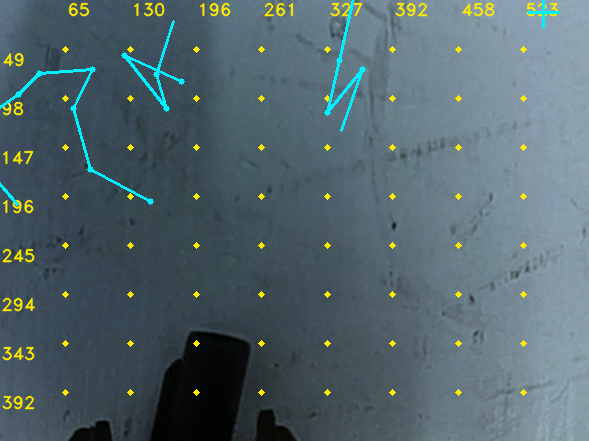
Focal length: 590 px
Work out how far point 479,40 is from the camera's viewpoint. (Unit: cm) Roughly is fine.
11

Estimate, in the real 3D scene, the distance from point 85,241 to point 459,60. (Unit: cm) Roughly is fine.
8

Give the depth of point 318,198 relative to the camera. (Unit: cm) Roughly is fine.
11

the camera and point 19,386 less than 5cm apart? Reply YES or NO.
NO.

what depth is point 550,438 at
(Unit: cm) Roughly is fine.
11

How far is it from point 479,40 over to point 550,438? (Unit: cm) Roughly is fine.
8

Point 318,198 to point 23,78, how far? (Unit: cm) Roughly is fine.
6

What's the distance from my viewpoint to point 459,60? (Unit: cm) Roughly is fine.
11

